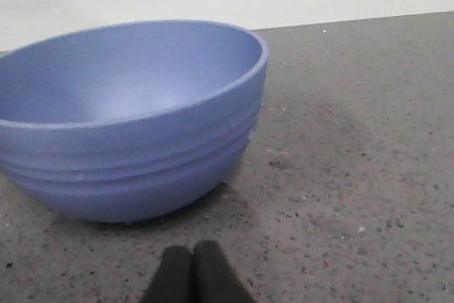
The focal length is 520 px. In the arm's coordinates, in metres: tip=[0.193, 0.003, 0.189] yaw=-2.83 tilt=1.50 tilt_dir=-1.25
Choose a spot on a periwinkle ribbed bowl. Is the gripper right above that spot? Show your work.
Periwinkle ribbed bowl: pixel (119, 122)
Spot straight below the gripper: below the image
Offset right in the image ≈ -0.028 m
Offset up in the image ≈ 0.090 m
Image right, in the arm's axes = (cos(yaw), sin(yaw)) = (cos(-2.83), sin(-2.83)) = (-0.952, -0.307)
Image up, in the arm's axes = (-sin(yaw), cos(yaw)) = (0.307, -0.952)
Move = offset right · image right + offset up · image up = -0.028 · (-0.952, -0.307) + 0.090 · (0.307, -0.952) = (0.054, -0.077) m
New position = tip + move = (0.193, 0.003) + (0.054, -0.077) = (0.247, -0.074) m
Length of the move = √(0.054² + (-0.077)²) = 0.094 m
Lined up (within 0.02 m)? 0.094 ≥ 0.02, so no
